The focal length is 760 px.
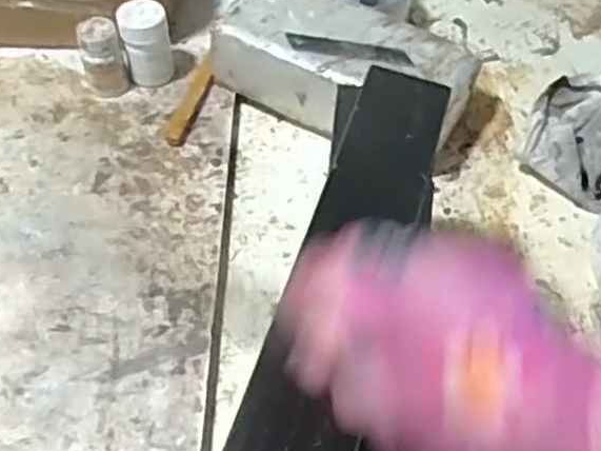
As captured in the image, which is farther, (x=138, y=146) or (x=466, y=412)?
(x=138, y=146)

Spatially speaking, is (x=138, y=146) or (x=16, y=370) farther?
(x=138, y=146)

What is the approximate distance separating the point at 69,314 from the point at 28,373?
0.155 ft

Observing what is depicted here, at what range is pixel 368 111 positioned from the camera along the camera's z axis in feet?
1.380

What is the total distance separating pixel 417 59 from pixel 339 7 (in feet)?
0.283

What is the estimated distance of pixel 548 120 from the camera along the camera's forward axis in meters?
0.610

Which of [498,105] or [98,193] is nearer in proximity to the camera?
[98,193]

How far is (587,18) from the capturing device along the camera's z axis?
0.759m

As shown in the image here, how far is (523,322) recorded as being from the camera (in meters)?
0.262

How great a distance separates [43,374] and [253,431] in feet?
0.814

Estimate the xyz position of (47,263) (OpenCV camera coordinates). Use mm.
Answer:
(-179, 27, 549)

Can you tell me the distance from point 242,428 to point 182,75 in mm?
437

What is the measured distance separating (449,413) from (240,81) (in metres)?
0.449

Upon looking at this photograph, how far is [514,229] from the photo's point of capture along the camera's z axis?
1.941ft

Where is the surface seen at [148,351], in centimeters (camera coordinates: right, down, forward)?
(-9.9, 8.3, 50.5)

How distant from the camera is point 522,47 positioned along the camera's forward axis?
2.391 ft

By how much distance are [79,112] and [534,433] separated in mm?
503

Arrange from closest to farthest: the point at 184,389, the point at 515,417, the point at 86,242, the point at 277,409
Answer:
1. the point at 515,417
2. the point at 277,409
3. the point at 184,389
4. the point at 86,242

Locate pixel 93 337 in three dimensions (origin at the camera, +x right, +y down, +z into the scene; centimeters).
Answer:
(-13.7, 7.4, 51.3)

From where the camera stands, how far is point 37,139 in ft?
2.041

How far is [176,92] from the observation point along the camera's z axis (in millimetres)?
659

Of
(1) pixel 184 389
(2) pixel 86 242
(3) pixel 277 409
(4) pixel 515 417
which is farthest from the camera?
(2) pixel 86 242

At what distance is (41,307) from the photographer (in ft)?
1.727
